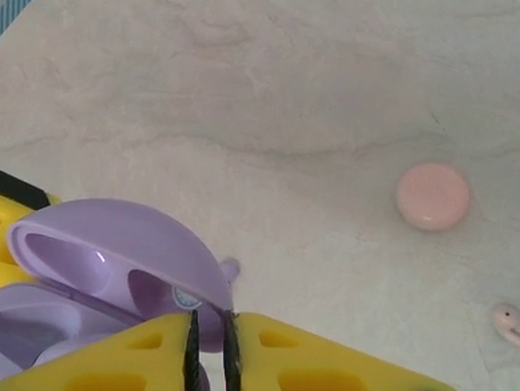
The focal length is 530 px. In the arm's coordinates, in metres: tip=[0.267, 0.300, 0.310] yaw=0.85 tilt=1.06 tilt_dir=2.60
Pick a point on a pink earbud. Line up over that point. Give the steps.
Pink earbud: pixel (511, 327)
Going straight down, the gripper lands at: (215, 344)
Error right in the picture ≈ 0.106 m
Error up in the picture ≈ 0.057 m
Picture right, in the arm's axes = (cos(yaw), sin(yaw)) = (cos(0.85), sin(0.85)) = (0.660, 0.751)
Picture up, in the arm's axes = (-sin(yaw), cos(yaw)) = (-0.751, 0.660)
Move = error right · picture right + error up · picture up = 0.106 · (0.660, 0.751) + 0.057 · (-0.751, 0.660) = (0.027, 0.117) m
Goal = tip + move = (0.267, 0.300) + (0.027, 0.117) = (0.294, 0.417) m
Distance to move = √(0.027² + 0.117²) = 0.120 m
Already lined up (within 0.02 m)? 0.120 ≥ 0.02, so no
